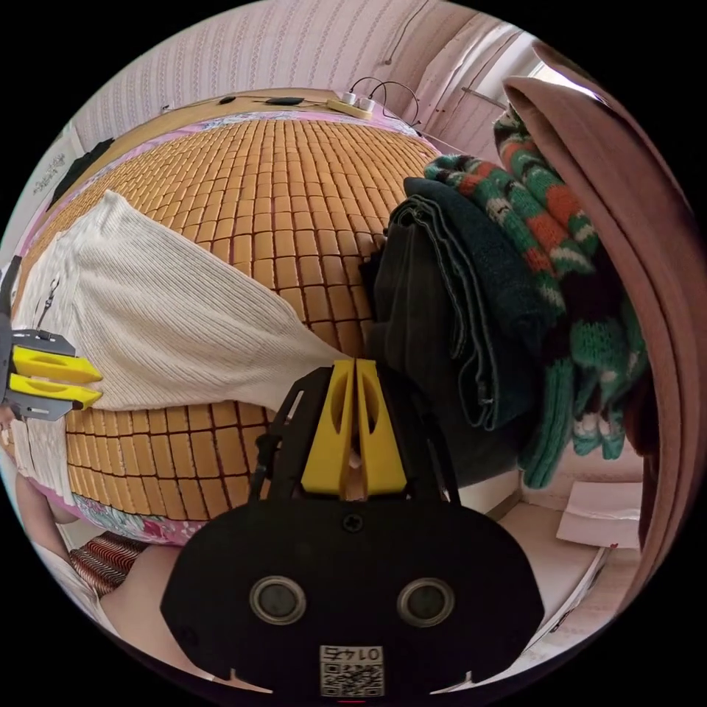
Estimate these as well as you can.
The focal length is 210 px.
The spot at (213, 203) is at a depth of 0.202 meters.
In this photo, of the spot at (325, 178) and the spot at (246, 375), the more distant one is the spot at (325, 178).
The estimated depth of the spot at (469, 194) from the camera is 0.122 meters.
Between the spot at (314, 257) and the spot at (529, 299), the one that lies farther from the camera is the spot at (314, 257).
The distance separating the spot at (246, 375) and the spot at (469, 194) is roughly 0.245 meters.
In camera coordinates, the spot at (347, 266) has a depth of 0.218 meters.
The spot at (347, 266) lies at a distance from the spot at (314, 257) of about 0.038 meters.
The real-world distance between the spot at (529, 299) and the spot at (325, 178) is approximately 0.351 meters.
